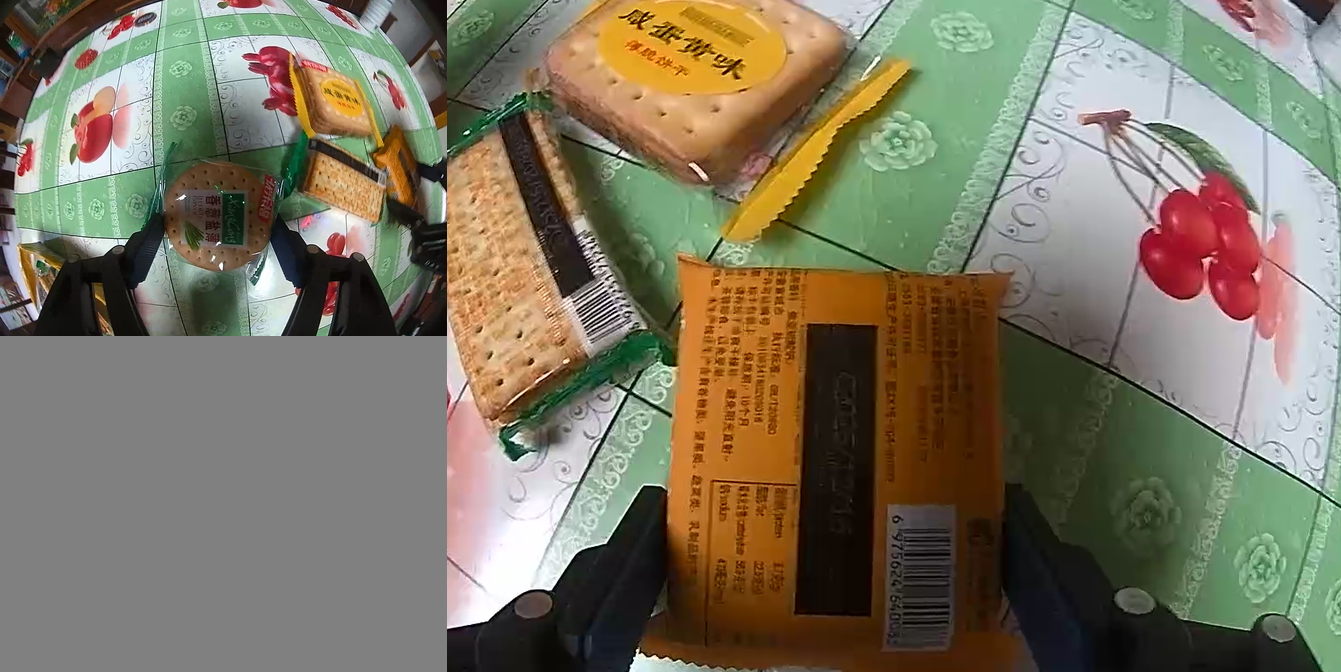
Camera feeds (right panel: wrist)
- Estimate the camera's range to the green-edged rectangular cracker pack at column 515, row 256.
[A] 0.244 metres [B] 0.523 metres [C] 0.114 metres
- [C] 0.114 metres
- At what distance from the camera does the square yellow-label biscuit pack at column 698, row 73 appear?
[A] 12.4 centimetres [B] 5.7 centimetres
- [A] 12.4 centimetres
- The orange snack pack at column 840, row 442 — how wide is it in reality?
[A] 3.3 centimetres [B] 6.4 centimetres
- [B] 6.4 centimetres
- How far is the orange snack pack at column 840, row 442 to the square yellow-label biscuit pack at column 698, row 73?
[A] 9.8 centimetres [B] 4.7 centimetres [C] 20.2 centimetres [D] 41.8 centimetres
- [A] 9.8 centimetres
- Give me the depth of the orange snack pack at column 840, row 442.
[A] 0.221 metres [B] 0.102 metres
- [B] 0.102 metres
